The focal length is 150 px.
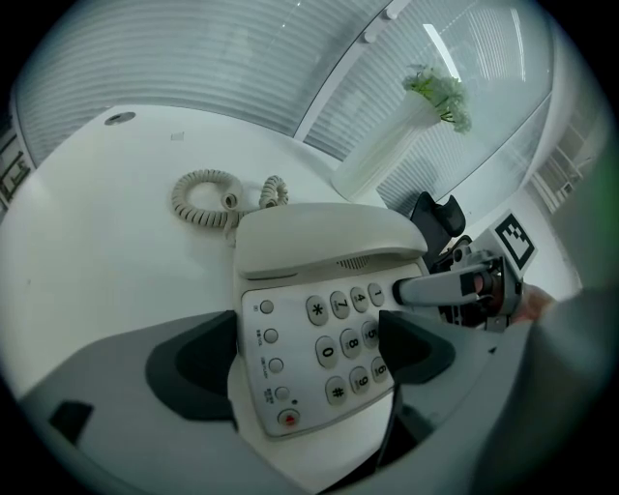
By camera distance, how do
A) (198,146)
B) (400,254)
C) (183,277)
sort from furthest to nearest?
(198,146) → (400,254) → (183,277)

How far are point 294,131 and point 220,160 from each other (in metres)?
0.284

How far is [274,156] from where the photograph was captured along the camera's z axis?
234 mm

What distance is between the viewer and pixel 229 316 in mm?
79

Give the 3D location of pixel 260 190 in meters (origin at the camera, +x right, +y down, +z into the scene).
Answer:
(-0.064, -0.070, 0.175)

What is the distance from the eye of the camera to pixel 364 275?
4.62 inches

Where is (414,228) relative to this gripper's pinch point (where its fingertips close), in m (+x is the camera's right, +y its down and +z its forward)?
(0.099, -0.071, 0.020)

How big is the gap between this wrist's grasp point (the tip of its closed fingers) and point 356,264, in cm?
4.9

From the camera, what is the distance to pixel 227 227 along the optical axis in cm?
11.8

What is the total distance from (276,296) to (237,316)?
0.098ft

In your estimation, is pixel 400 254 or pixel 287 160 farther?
pixel 287 160

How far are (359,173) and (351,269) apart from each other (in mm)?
209

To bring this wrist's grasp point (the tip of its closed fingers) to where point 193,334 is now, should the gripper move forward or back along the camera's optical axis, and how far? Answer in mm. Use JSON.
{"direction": "back", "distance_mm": 60}

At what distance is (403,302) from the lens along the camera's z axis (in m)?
0.118

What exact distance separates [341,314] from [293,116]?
45.2 centimetres

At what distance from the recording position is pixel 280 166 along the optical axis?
0.741ft

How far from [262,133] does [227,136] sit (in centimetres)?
8.8

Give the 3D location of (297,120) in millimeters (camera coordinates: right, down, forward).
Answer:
(-34, -339, 321)

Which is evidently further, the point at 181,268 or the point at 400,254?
the point at 400,254

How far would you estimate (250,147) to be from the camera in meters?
0.212

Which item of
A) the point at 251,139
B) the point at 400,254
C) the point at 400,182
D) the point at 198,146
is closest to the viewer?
the point at 400,254

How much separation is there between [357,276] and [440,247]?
107.5 cm

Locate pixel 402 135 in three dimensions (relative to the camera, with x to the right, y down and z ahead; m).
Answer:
(0.153, -0.181, 0.182)

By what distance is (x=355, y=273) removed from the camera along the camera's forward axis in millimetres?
114

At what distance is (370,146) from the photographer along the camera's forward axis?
0.216 meters

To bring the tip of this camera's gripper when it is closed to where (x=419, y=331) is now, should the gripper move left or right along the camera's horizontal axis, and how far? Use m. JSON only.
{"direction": "right", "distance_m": 0.047}
